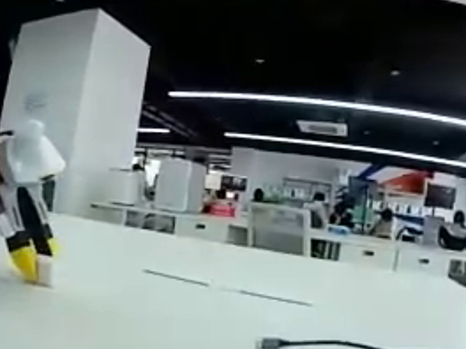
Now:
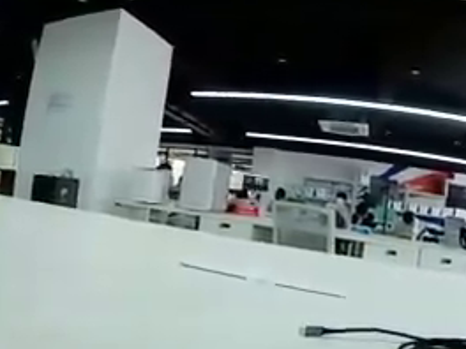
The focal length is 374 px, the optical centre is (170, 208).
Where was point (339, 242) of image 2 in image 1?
[316, 243]
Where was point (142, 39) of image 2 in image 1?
[119, 39]
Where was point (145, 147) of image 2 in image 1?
[122, 147]
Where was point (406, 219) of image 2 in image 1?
[385, 218]
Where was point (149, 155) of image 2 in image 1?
[126, 156]
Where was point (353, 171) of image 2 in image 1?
[332, 171]
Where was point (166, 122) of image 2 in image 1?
[144, 122]
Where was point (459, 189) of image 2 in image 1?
[439, 188]
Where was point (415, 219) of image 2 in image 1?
[394, 218]
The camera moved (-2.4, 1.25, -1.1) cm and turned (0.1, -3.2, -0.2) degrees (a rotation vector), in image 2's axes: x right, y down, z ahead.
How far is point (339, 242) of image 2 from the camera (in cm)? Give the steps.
In image 1: (316, 243)
Lens distortion: too large to triangulate
Estimated depth: about 233.7 cm
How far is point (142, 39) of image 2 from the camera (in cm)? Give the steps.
In image 1: (119, 39)
Lens distortion: too large to triangulate
Estimated depth: about 356.4 cm
